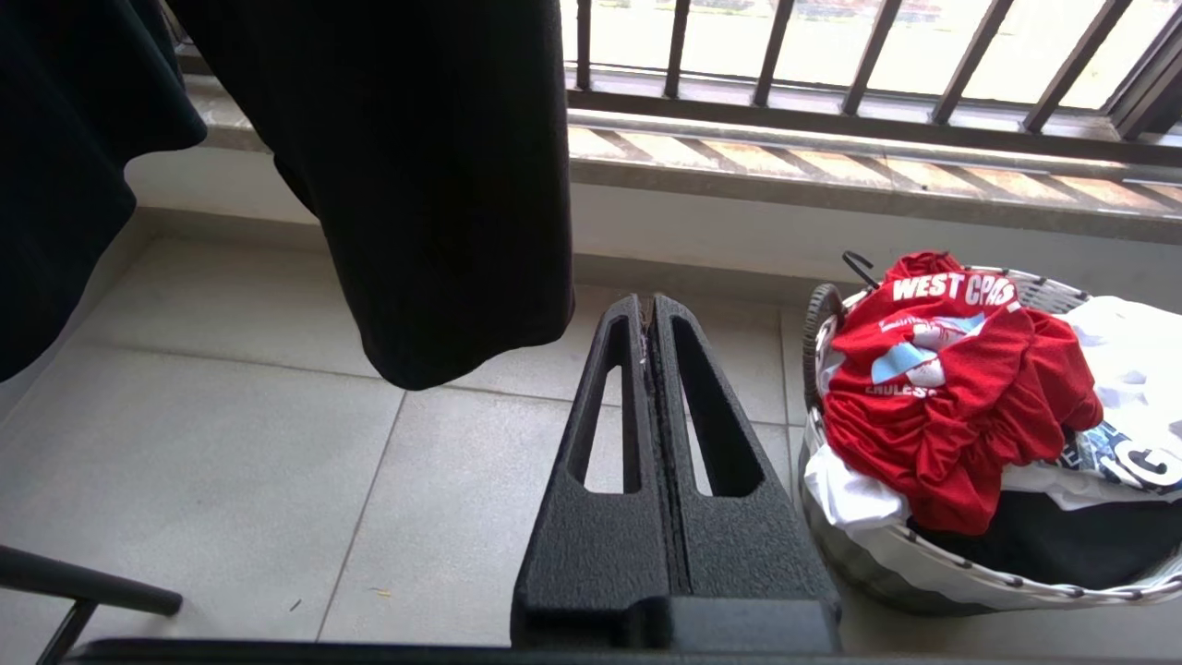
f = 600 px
i need the depth for the laundry basket
Measure in centimetres.
=> Approximately 55.8 cm.
10 cm: is the red garment wider than that? (yes/no)
=> Yes.
How far does the red garment lie from the point of view of this shot, in centimetres?
=> Approximately 47.8 cm.
What's the as-the-crow-flies distance from the laundry basket at pixel column 912, row 575 to the red garment at pixel column 962, row 381, in centimetres?
=> Approximately 20.6 cm.
